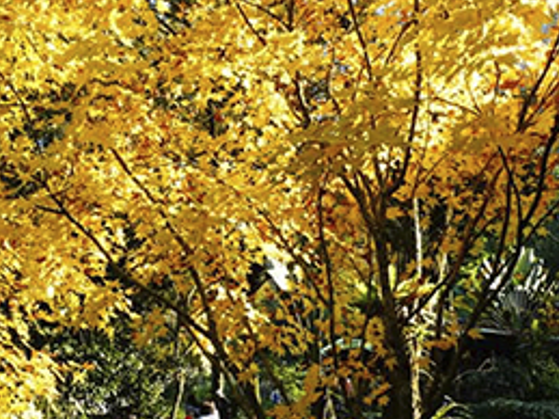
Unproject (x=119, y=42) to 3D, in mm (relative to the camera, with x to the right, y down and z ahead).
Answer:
(-608, -632, 3329)

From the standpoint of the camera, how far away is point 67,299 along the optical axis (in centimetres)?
429

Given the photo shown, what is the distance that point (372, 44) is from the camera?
3301 millimetres

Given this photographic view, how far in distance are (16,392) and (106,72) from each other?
3388 millimetres

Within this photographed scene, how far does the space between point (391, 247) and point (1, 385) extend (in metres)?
2.97

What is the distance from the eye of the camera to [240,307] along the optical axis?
3453 mm

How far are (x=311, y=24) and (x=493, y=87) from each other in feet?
2.35

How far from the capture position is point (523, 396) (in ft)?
34.4

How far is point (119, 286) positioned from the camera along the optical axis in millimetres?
3638

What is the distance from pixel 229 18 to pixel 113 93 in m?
0.55

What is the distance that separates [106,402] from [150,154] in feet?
27.0

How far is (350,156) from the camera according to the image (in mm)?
2517

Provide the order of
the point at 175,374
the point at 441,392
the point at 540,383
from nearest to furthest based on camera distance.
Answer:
the point at 441,392 < the point at 540,383 < the point at 175,374

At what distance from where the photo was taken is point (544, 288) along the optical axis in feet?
41.8

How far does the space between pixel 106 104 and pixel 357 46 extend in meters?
0.96

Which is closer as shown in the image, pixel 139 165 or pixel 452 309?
pixel 139 165

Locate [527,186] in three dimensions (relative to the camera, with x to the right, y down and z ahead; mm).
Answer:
(906, -80, 3254)

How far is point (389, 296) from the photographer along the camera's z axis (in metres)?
3.22

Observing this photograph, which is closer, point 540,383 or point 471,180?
point 471,180

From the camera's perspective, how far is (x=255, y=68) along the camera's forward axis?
3122 mm

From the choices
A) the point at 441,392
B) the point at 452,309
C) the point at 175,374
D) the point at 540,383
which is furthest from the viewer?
the point at 175,374

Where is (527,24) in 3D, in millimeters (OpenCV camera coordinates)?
(799, -592, 2905)

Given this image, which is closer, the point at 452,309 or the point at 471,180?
the point at 471,180
